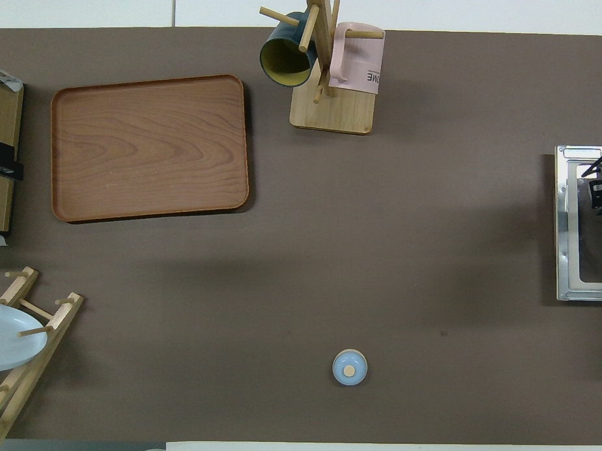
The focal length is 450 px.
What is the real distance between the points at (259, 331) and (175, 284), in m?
0.181
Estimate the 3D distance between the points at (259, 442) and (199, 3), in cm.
85.8
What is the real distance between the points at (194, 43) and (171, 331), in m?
0.562
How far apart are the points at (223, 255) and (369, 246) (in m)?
0.279
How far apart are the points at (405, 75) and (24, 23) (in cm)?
77.1
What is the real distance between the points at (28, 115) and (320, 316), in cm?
69.8
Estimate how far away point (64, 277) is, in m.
0.840
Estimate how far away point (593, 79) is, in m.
0.881
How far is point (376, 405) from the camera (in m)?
0.822
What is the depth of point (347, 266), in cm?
84.6
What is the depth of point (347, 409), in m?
0.820
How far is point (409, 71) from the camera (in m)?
0.882
